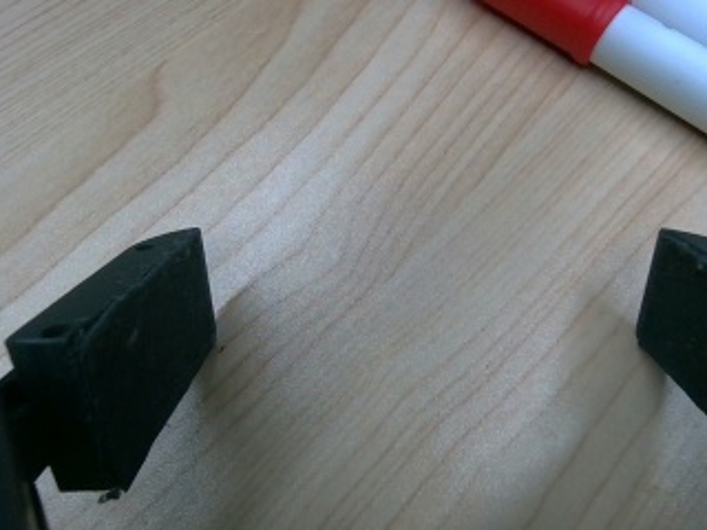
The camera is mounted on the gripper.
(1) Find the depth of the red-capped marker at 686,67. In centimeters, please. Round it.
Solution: 10 cm
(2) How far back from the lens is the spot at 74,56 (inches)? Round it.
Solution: 5 in
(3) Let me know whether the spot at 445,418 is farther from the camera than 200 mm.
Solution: No
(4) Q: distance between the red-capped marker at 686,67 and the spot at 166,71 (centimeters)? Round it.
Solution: 13 cm
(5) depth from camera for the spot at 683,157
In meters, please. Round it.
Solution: 0.11 m
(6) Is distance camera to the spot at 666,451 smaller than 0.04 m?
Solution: No
